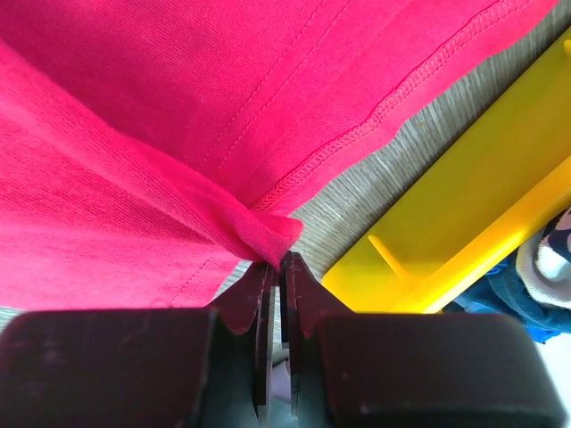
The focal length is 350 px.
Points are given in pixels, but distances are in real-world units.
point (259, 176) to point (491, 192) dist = 107 mm.
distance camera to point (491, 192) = 160 mm.
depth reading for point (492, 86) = 170 mm.
